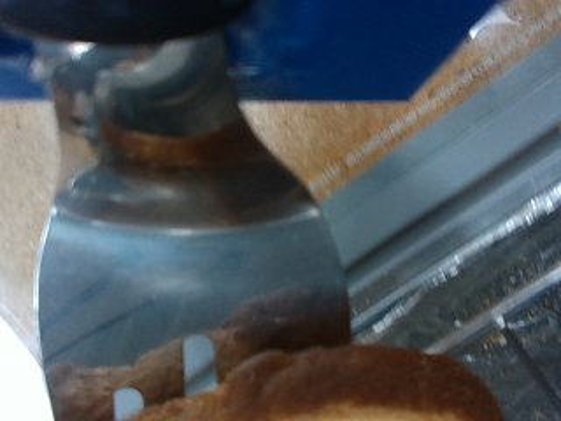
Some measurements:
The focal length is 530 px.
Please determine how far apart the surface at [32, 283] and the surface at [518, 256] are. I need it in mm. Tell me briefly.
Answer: Between the surface at [32, 283] and the surface at [518, 256], the distance is 205 millimetres.
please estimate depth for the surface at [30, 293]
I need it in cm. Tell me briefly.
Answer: Relative to the camera, the surface at [30, 293] sits at a depth of 24.7 centimetres.
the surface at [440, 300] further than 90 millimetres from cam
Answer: yes
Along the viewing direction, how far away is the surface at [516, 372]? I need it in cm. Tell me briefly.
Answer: The distance between the lens and the surface at [516, 372] is 18.5 centimetres.
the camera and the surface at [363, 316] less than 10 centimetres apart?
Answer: no
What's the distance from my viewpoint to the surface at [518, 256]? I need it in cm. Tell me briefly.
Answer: The depth of the surface at [518, 256] is 16.2 centimetres.
